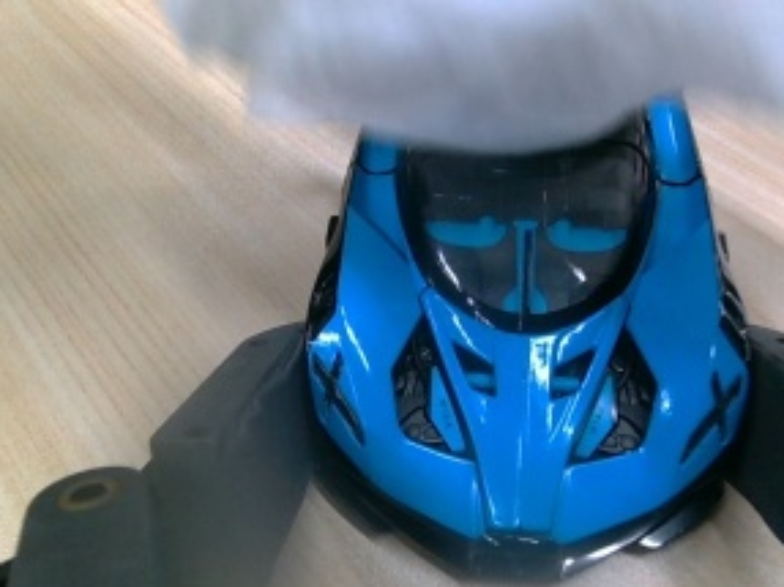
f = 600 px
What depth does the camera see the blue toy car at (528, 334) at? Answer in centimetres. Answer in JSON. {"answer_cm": 7.8}
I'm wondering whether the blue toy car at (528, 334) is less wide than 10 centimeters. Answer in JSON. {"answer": true}
